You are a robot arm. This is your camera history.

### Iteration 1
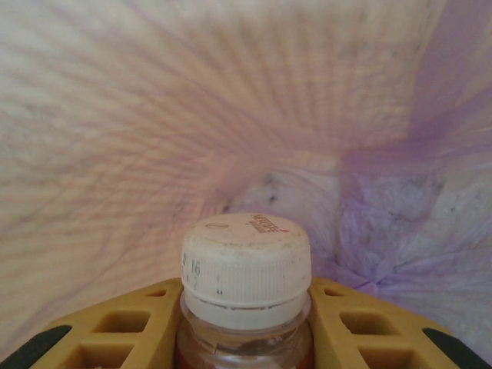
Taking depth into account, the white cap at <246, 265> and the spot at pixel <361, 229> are 13 centimeters apart.
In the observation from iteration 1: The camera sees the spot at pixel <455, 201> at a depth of 16 centimeters.
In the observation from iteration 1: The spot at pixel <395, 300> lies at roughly 17 centimeters from the camera.

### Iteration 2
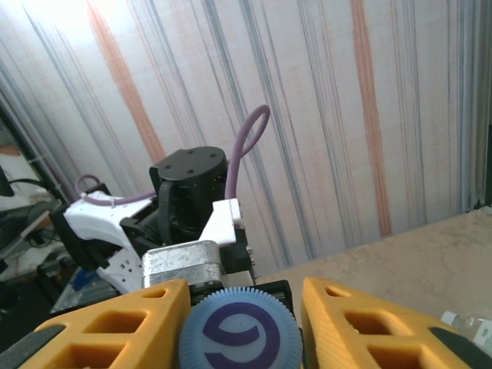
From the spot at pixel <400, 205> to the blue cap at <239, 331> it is 89 centimeters.

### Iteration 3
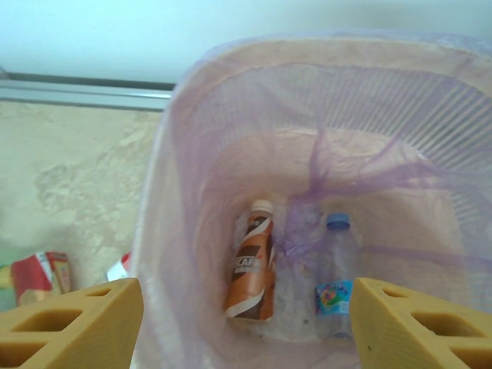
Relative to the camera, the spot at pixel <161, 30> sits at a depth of 50 centimeters.

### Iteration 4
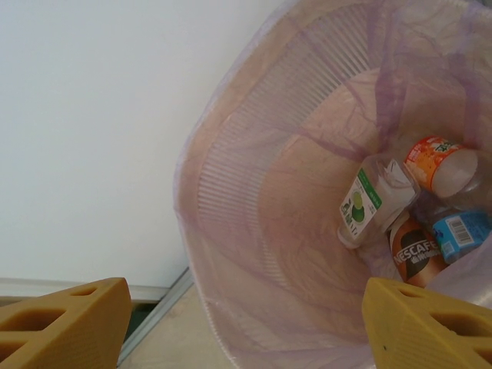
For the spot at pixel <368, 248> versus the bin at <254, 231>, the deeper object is the spot at pixel <368, 248>.

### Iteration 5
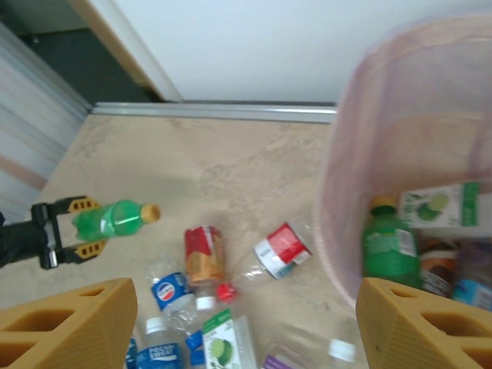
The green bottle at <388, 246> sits 35 centimeters from the camera.
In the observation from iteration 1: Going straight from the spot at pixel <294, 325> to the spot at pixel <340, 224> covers 12 centimeters.
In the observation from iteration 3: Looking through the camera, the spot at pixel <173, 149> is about 18 centimeters away.
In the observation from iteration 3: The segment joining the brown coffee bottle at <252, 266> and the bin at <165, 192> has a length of 24 centimeters.
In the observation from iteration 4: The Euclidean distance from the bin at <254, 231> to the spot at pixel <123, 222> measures 43 centimeters.
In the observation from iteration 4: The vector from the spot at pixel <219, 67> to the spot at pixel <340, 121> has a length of 25 centimeters.
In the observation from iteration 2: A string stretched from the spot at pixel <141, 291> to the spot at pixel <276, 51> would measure 67 centimeters.
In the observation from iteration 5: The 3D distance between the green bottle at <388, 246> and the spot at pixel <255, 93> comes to 51 centimeters.
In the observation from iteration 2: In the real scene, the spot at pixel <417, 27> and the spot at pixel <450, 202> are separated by 49 centimeters, point to point.
